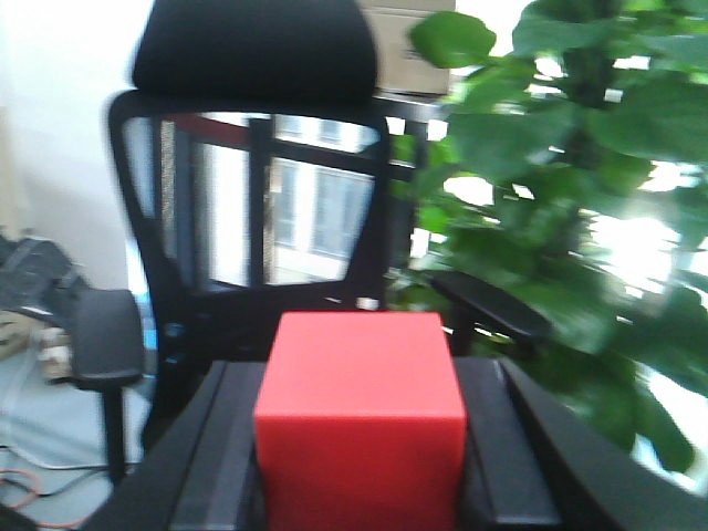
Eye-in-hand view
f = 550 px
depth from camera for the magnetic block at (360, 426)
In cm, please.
7.8
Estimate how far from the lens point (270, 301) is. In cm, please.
99.2
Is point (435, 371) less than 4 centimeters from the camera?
No
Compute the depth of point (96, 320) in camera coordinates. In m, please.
0.723
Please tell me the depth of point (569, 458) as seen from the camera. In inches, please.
2.8
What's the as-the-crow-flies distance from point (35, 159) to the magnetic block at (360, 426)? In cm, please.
215.8
